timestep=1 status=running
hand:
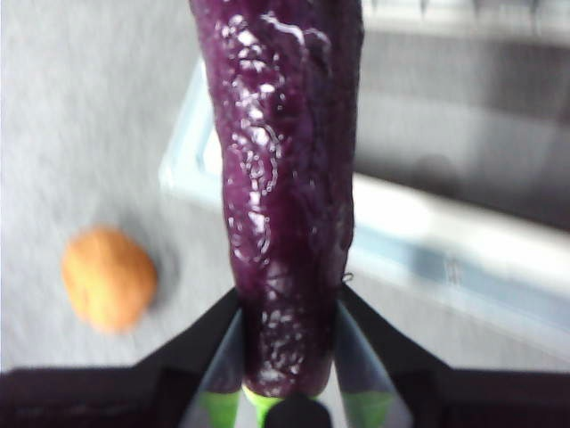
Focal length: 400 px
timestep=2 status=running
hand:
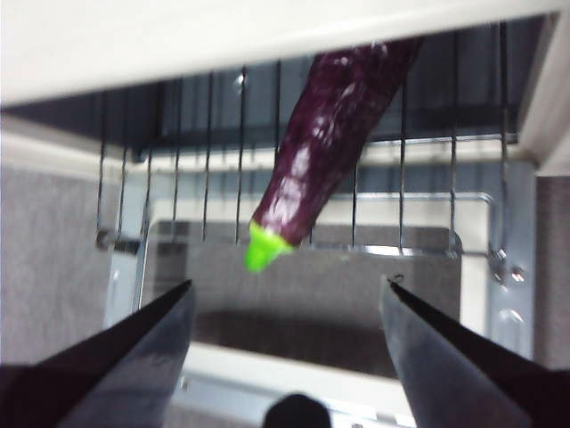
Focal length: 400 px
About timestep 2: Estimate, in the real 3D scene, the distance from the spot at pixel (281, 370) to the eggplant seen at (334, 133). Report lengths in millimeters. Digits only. 154
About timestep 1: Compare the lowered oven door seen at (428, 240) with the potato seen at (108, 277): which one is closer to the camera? lowered oven door
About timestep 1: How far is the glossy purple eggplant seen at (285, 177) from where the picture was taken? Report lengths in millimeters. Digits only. 96
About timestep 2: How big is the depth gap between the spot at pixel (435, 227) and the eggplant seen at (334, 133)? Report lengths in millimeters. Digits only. 64
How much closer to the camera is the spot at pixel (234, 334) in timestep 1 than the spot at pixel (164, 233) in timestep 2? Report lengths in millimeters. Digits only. 206
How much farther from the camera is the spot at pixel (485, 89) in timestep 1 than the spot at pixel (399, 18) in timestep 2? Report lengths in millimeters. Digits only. 162
